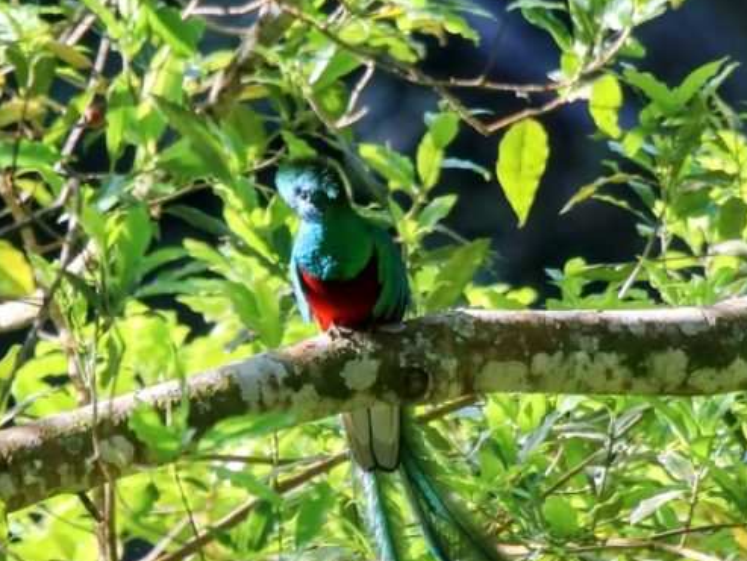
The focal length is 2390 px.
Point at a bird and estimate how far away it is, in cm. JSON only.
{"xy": [406, 458], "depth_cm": 290.2}
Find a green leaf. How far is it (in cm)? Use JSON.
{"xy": [521, 166], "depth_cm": 276.5}
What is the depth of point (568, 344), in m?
2.518
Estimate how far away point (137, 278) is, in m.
2.193
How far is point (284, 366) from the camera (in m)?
2.442
